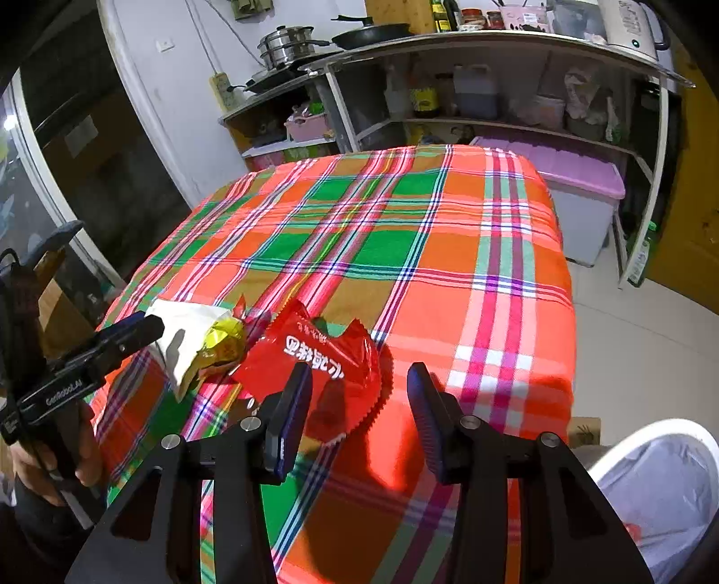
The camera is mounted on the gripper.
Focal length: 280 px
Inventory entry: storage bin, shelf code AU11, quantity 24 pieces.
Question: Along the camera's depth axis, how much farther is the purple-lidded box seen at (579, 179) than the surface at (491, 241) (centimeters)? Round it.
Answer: 33

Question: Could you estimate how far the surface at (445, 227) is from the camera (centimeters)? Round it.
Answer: 21

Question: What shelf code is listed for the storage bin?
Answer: AU11

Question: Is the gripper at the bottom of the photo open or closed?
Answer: It is open.

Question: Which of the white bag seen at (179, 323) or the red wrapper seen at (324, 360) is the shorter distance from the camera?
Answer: red wrapper

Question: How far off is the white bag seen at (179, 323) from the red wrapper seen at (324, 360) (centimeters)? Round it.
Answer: 13

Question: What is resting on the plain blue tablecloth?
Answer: The tablecloth isn't plain blue; it's a multicoloured plaid, with wrappers on it.

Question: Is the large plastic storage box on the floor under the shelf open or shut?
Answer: The storage box is shut, with its lid on.

